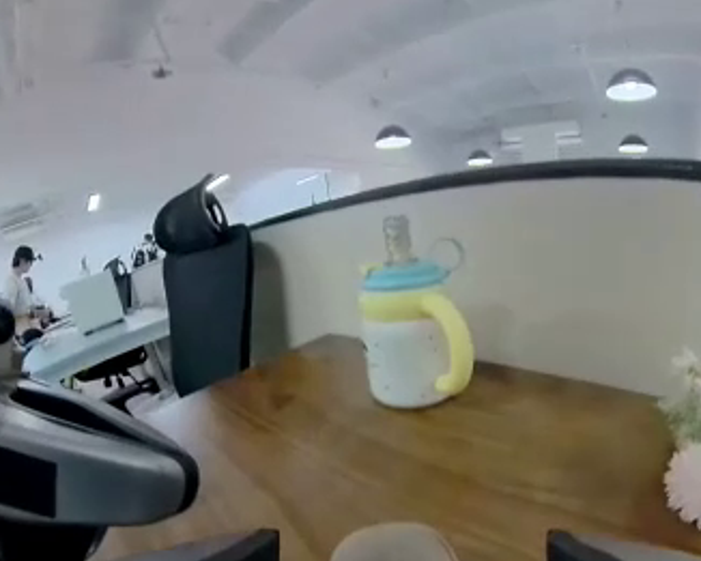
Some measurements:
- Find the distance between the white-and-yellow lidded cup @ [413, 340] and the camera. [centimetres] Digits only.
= 33.5
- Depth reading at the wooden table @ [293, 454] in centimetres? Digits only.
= 30.8
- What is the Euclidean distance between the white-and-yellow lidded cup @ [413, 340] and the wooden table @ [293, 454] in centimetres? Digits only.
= 17.7
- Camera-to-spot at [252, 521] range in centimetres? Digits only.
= 22.2
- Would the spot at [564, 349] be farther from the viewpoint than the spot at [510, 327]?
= no
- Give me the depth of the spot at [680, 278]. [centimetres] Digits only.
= 25.5
